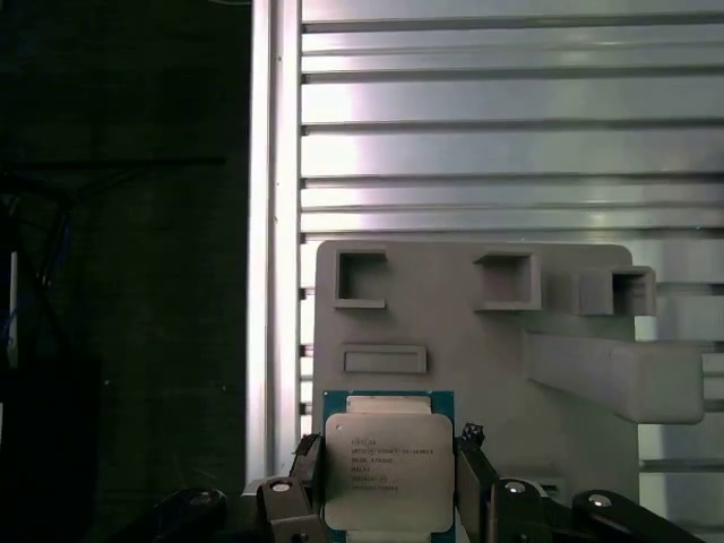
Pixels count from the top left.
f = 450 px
Point column 596, row 286 lies at roughly 27.8 cm from the camera.
Measured from the camera, the closer of point column 111, row 319 and the grey fixture @ column 453, row 341 is the grey fixture @ column 453, row 341.
The distance between the lens and the cpu @ column 387, row 476 is 14.8 cm.
In the comparison between point column 212, row 136 and point column 387, row 240, the closer to the camera is point column 387, row 240.
The camera is separated from point column 105, row 294 by 117.8 cm.
